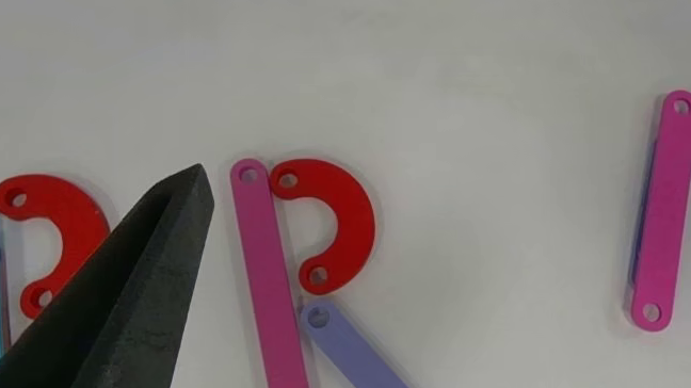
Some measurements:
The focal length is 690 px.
Query: What distance is point <640, 215> from the camera at in centimeters? Answer in JSON.
Result: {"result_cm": 34.7}
Query: How far off is point <415, 42> from whoever took this picture in centimeters? Answer in JSON.
Result: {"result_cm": 38.1}
Query: Camera distance of point <224, 376> in centimeters? Answer in JSON.
Result: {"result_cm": 33.0}
Query: Along the viewing direction, how far away is point <448, 124> in centimeters? Answer in JSON.
Result: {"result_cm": 36.7}
Query: i need the depth for point <74, 148>
Use centimeters. Answer in JSON.
Result: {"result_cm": 36.8}
